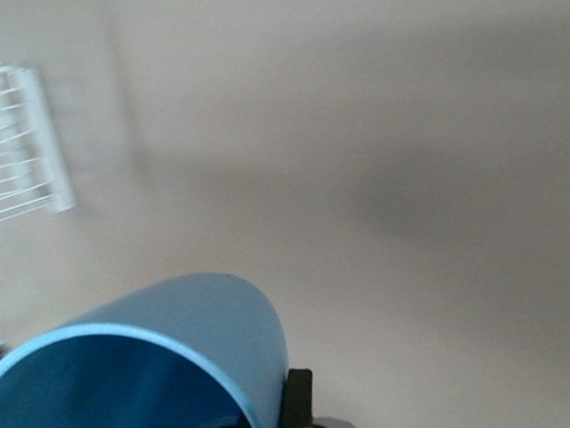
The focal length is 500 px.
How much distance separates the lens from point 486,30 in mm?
333

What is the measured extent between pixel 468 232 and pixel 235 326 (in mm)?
292

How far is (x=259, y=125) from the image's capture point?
1.605 feet

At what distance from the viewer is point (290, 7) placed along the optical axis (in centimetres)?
42.0

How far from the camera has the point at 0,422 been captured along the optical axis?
0.471ft

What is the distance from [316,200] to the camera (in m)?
0.482

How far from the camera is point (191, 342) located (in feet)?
0.423

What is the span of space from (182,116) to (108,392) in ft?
1.332

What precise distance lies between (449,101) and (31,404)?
325 millimetres

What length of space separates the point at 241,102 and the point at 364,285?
21.5 cm

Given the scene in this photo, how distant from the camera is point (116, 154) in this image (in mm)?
666

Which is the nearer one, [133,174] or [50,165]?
[133,174]

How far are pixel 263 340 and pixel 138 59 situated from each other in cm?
48.0

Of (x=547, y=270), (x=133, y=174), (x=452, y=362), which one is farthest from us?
(x=133, y=174)

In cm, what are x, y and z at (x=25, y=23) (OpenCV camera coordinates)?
(-34.9, -25.6, 68.7)

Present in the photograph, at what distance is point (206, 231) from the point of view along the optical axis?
0.602 metres

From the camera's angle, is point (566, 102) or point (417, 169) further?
point (417, 169)

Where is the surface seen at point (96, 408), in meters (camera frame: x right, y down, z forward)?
(-0.068, 0.070, 0.182)

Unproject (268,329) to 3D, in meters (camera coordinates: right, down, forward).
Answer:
(-0.005, 0.040, 0.174)

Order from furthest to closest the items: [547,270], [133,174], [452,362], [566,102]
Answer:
[133,174] → [452,362] → [547,270] → [566,102]

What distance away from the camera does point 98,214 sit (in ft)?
2.493

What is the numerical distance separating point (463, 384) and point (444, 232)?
148 millimetres

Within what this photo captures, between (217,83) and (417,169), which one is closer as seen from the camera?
(417,169)
